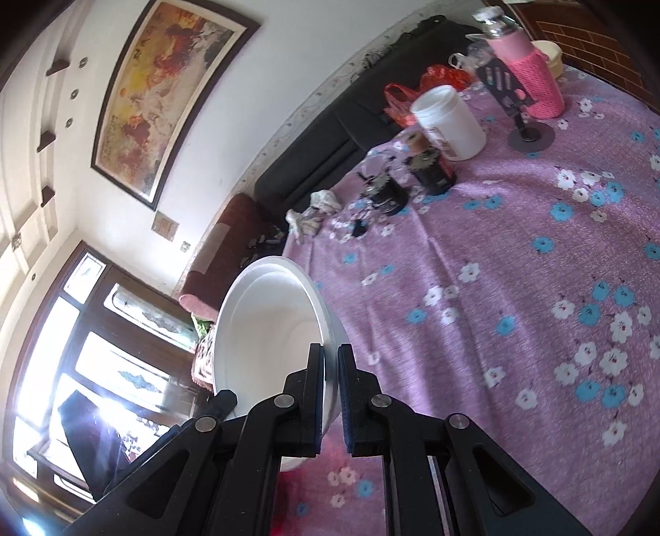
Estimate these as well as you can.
- How far off is the white jar located at [449, 123] from whoever took this picture?
Options: 21 inches | 11 inches
- 11 inches
- Find the depth of the spot at [272, 212].
Options: 135 inches | 66 inches
- 66 inches
- If you stretched a string from the white jar located at [449, 123] straight to the spot at [272, 212], how long would it be?
Options: 14 inches | 6 inches | 60 inches | 29 inches
- 60 inches
- quick check: the spot at [309, 433] or the spot at [345, 291] closer to cam?
Options: the spot at [309, 433] | the spot at [345, 291]
- the spot at [309, 433]
- Can you tell how far the spot at [135, 297] is from the camera?
Options: 70 inches | 104 inches
- 104 inches
